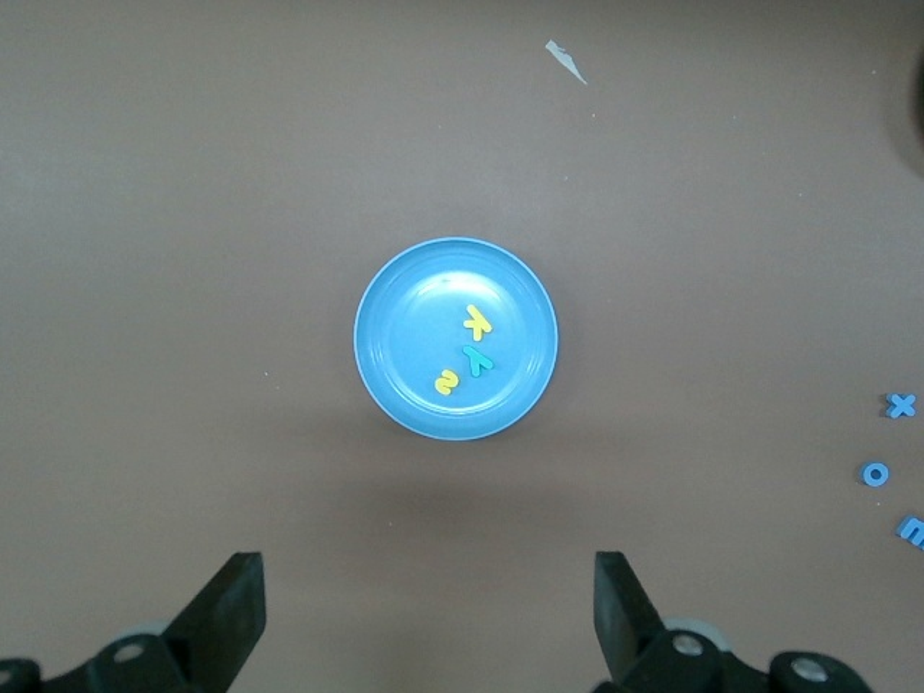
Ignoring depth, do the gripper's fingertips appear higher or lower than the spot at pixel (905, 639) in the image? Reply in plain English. In the image, the gripper's fingertips appear higher than the spot at pixel (905, 639).
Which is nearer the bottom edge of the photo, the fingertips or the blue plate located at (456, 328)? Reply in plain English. The fingertips are closer to the bottom edge than the blue plate located at (456, 328).
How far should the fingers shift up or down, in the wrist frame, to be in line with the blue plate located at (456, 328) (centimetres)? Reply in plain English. In the tool frame, the up-or-down offset from the tool line to the blue plate is 5.2 cm up.
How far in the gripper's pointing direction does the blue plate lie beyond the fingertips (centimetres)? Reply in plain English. The forward distance from the fingertips along the approach axis to the blue plate is 40.0 cm.
